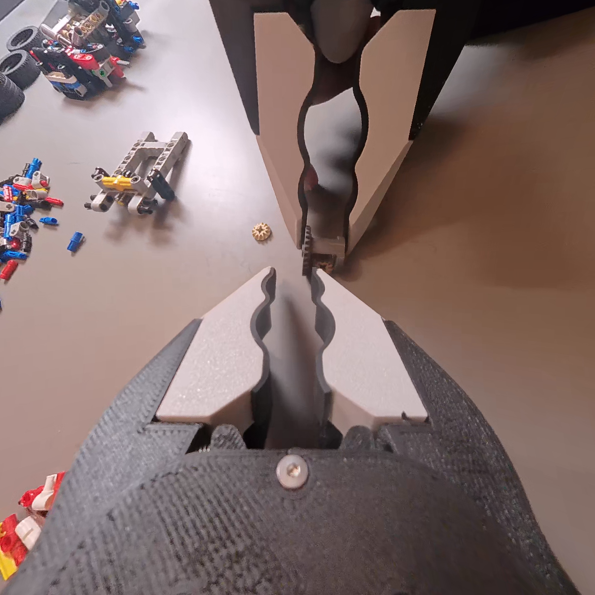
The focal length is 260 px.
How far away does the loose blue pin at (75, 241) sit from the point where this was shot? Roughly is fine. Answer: 20 cm.
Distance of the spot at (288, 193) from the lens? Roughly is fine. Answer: 13 cm.
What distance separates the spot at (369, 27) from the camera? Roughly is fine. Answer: 12 cm.
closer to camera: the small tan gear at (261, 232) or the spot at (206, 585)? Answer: The spot at (206, 585).
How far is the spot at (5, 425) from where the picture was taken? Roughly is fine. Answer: 16 cm.
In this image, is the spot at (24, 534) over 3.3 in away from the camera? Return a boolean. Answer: True
